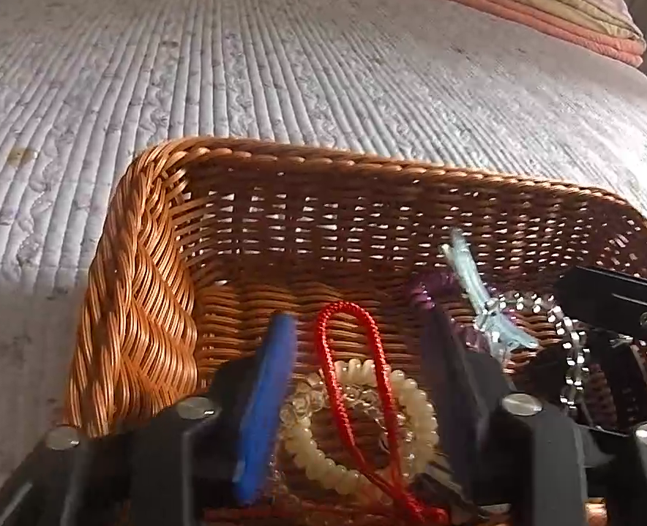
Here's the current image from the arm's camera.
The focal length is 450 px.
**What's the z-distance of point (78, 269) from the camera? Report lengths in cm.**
It's roughly 19.6 cm from the lens.

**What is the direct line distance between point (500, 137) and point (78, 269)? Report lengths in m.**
About 0.378 m.

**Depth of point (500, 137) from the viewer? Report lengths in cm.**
40.2 cm from the camera.

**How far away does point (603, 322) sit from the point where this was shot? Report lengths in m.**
0.135 m, roughly.

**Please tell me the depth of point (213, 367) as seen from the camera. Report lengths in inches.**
It's 6.8 in away.

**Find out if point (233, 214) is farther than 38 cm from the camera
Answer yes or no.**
No

